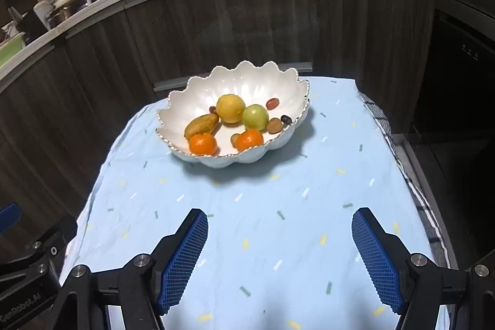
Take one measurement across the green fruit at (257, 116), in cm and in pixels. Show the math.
Actual size ~ 4.5 cm
Edge pixels: (243, 115), (268, 118)
Size in the image = sqrt((268 - 243)**2 + (118 - 115)**2) = 25 px
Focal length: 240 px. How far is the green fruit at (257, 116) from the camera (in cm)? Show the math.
Depth = focal length * actual size / size in the image = 240 * 4.5 / 25 = 43.2 cm
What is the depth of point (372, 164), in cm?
34.8
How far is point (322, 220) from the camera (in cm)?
29.8
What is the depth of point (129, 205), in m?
0.341
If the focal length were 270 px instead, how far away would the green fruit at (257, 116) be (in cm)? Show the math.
Depth = focal length * actual size / size in the image = 270 * 4.5 / 25 = 48.6 cm
